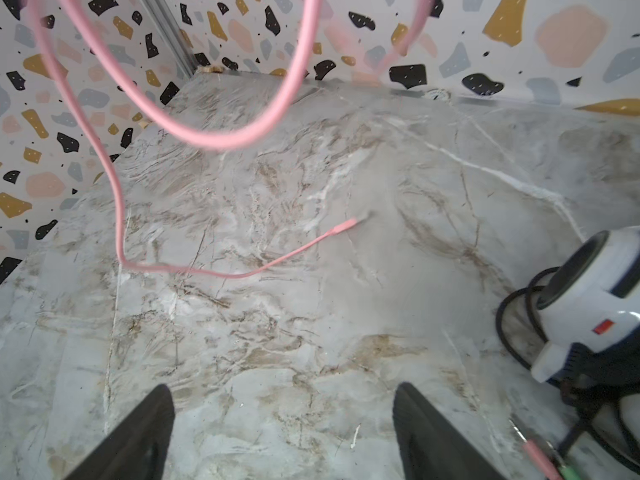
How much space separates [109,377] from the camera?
12.40 inches

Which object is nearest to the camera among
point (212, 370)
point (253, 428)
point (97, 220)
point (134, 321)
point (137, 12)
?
point (253, 428)

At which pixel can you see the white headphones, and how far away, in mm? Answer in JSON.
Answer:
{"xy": [621, 293], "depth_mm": 187}

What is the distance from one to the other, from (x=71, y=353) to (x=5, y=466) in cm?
12.2

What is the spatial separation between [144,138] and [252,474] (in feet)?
1.917

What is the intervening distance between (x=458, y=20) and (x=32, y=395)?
700 millimetres

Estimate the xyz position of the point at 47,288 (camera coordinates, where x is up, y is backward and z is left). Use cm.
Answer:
(-7.5, -40.7, 44.3)

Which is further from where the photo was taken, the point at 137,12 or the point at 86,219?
the point at 137,12

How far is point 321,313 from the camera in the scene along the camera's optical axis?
1.000ft

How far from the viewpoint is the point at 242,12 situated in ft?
1.639

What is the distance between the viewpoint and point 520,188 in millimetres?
329

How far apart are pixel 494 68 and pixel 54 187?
0.787m

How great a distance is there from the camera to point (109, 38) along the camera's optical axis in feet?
1.708

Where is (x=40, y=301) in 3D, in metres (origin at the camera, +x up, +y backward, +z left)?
(-0.092, -0.398, 0.447)

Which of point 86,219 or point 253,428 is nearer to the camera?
point 253,428

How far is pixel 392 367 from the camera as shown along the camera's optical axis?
269mm

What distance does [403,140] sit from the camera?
395 mm

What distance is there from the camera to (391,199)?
0.354 m
